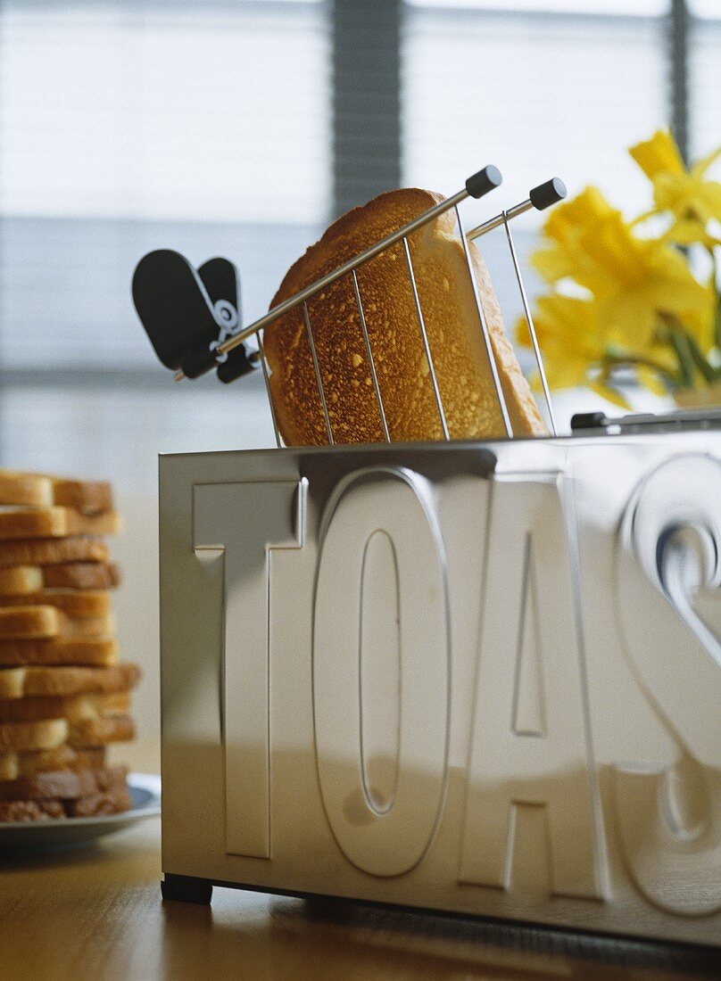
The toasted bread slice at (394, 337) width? about 98 millimetres
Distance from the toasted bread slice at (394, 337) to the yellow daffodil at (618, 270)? about 271 millimetres
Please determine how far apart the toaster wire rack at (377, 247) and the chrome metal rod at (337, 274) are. about 19 millimetres
